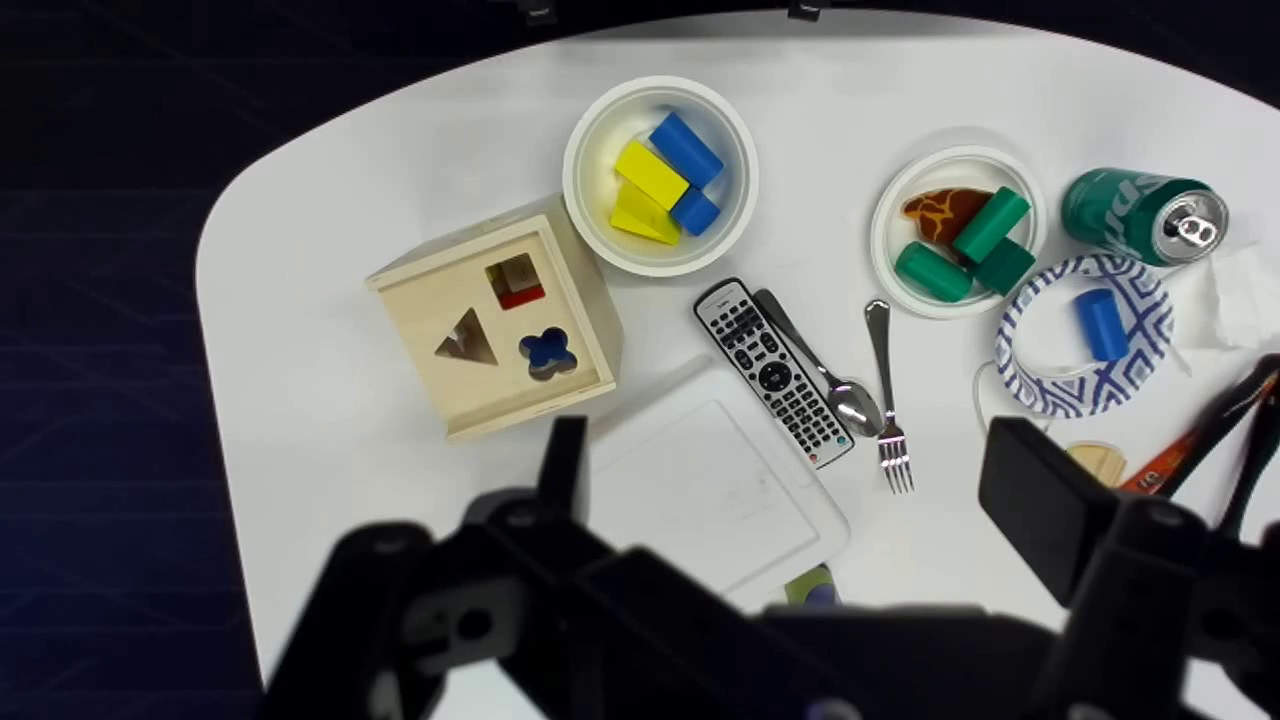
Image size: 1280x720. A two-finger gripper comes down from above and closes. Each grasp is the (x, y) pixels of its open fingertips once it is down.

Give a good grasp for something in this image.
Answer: [[1135, 273], [1184, 163]]

